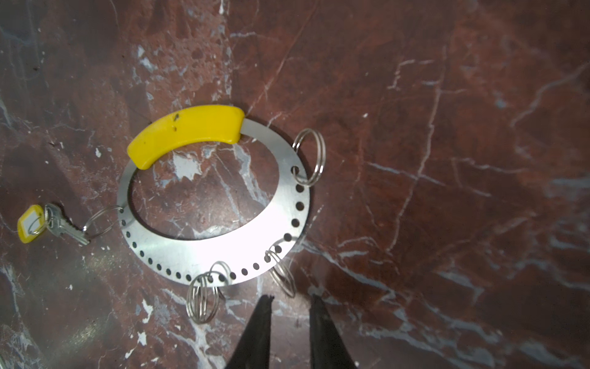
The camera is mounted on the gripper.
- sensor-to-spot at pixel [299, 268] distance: 4 inches
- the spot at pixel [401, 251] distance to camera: 3 inches
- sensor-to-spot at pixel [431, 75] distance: 3 inches
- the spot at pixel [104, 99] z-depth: 5 inches
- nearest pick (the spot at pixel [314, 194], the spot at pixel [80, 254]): The spot at pixel [314, 194]
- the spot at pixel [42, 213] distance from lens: 7 inches
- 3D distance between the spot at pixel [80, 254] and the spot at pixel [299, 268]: 7 inches
